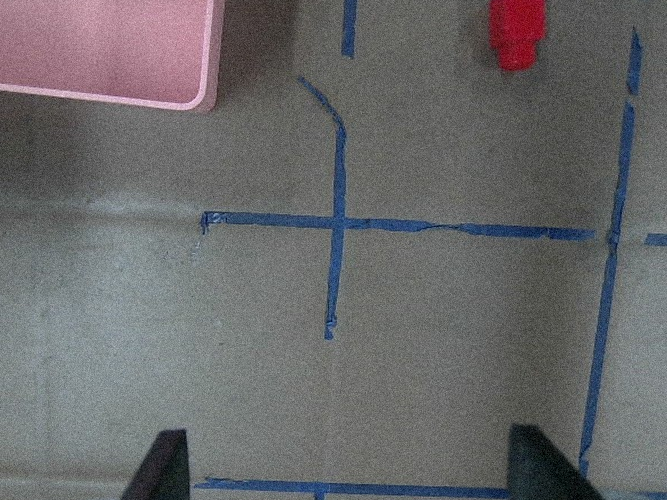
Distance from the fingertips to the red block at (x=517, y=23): 0.359 meters.
